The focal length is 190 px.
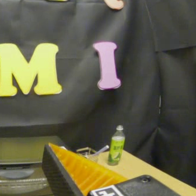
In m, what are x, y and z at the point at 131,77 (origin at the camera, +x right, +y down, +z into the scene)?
(0.224, -0.133, 1.191)

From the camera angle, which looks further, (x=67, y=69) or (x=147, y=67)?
(x=147, y=67)

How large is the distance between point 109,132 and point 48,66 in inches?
22.69

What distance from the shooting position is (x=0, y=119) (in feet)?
2.66

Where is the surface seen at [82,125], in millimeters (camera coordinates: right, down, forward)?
(-78, 171, 1035)

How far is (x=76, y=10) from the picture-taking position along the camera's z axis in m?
1.03

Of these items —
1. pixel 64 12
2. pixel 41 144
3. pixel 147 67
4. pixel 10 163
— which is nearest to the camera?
pixel 10 163

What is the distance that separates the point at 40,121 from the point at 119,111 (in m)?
0.49

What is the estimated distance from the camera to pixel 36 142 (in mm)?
650

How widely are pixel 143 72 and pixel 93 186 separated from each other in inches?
47.63

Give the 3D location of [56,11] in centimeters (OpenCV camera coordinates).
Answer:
(-19.5, -56.3, 95.9)

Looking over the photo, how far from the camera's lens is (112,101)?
1123mm

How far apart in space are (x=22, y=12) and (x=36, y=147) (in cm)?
78.7

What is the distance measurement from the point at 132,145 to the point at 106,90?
489mm

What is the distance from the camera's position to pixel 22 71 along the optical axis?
0.86 m

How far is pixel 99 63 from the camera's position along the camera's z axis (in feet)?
3.47

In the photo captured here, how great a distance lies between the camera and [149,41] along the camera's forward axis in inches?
50.66

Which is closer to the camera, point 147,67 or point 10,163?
point 10,163

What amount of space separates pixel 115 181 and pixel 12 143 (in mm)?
610

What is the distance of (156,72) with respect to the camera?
51.74 inches

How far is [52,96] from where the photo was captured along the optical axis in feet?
3.08

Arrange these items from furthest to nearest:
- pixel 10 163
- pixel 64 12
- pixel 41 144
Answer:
pixel 64 12 → pixel 41 144 → pixel 10 163

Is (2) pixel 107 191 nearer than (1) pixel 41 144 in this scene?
Yes
